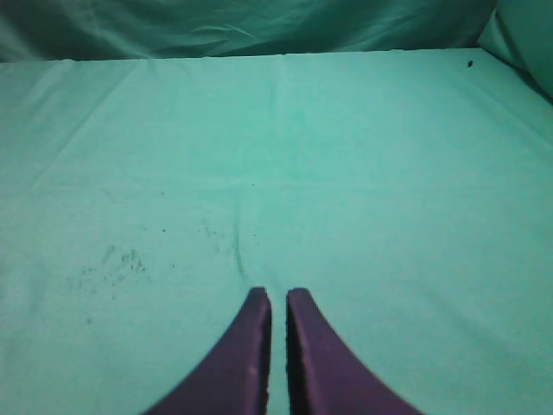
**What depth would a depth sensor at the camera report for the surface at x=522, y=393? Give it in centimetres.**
~23.4 centimeters

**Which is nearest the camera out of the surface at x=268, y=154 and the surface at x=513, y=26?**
The surface at x=268, y=154

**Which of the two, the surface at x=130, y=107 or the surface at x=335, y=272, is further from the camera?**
The surface at x=130, y=107

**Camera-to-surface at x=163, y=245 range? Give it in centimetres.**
~34.6 centimeters

